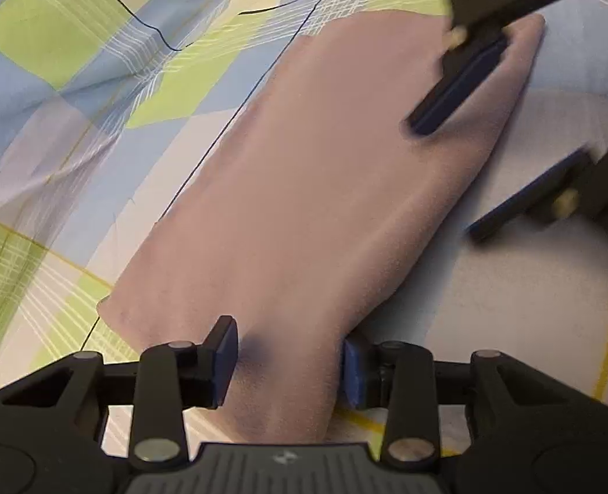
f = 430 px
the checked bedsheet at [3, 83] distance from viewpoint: 37 cm
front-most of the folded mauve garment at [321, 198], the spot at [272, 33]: the folded mauve garment at [321, 198]
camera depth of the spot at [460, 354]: 14 cm
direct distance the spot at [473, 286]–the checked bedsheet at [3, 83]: 49 cm
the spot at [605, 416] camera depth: 6 cm
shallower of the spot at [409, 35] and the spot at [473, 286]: the spot at [473, 286]
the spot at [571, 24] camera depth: 19 cm
